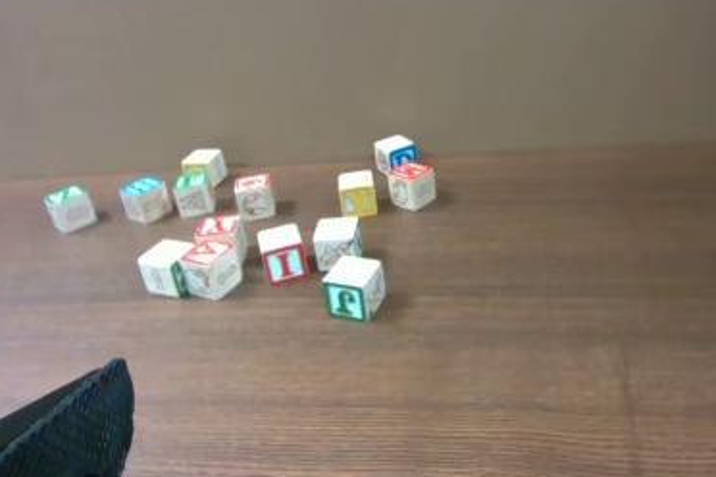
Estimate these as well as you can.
- measured fingertip distance to the pale picture cube @ (355, 287) (cm): 31.1
- the red-faced cube @ (210, 262) axial distance ahead of gripper (cm): 30.1
- lateral correction for the red-faced cube @ (210, 262) (cm; use signs: + is right): -15.9
